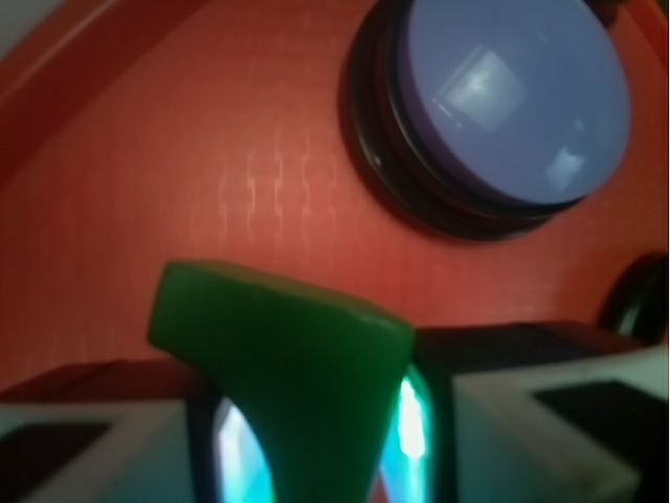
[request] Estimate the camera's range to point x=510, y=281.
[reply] It's about 12.6 cm away.
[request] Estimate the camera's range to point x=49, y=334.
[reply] It's about 9.7 cm away.
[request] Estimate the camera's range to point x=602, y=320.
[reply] It's about 13.1 cm away.
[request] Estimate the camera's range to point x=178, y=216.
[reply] It's about 10.4 cm away.
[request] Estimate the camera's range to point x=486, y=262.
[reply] It's about 12.3 cm away.
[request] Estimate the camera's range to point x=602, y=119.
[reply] It's about 8.3 cm away.
